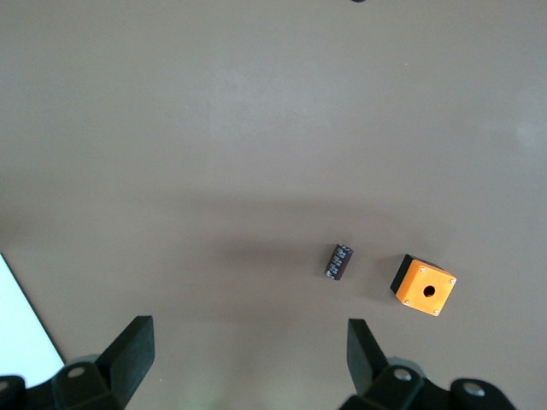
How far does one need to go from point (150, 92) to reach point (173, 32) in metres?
0.105

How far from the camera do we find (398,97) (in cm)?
56.8

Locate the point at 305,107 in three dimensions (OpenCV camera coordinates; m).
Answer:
(0.052, -0.171, 0.569)

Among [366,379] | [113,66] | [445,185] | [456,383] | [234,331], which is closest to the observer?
[456,383]

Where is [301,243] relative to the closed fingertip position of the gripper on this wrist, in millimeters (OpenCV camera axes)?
(58, 8, 452)

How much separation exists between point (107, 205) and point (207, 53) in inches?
12.67

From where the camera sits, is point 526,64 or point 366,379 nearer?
point 366,379

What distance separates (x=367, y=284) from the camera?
0.633 metres

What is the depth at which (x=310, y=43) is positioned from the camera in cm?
55.0

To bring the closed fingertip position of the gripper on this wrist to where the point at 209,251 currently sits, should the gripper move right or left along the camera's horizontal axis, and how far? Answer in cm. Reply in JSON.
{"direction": "left", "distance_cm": 11.2}

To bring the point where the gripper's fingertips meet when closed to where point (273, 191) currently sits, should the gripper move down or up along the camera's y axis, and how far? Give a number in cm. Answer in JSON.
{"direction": "up", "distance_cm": 8.6}

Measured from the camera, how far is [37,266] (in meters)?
0.618

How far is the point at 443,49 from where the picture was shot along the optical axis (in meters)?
0.554

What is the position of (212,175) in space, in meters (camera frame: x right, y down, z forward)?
(-0.112, -0.055, 0.589)

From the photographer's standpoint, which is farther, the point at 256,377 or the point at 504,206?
the point at 256,377

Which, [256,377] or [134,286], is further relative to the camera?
[256,377]

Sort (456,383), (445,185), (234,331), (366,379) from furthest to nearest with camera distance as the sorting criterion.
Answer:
(234,331) → (445,185) → (366,379) → (456,383)

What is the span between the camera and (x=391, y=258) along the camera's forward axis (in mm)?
624

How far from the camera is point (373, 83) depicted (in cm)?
56.4

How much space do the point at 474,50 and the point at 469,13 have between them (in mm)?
60

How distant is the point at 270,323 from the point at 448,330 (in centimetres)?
35.6

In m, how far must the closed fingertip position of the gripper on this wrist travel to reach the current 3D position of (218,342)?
0.542

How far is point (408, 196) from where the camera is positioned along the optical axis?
602mm

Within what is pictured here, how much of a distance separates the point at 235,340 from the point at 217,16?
589 mm

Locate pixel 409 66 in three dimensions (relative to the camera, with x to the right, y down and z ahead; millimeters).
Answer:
(228, -239, 559)

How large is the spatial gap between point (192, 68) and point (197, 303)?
1.404 feet

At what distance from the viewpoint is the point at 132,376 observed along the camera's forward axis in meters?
0.130
